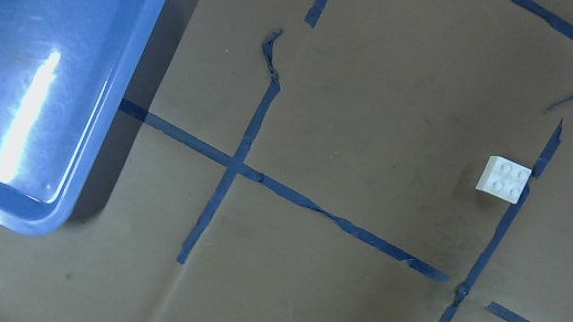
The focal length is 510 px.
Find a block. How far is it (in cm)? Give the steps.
Pixel: (503, 177)
Edges: (484, 170), (522, 187)
Apparent span = sqrt((522 - 484)^2 + (187 - 170)^2) = 42 px
True span ≈ 3.5 cm
Depth = focal length * true span / apparent span = 510 * 3.5 / 42 = 42.5 cm
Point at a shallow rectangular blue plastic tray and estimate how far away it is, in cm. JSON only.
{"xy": [47, 32], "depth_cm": 43.2}
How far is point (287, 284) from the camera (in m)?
0.47
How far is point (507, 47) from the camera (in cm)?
44.1
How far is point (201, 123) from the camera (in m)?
0.45
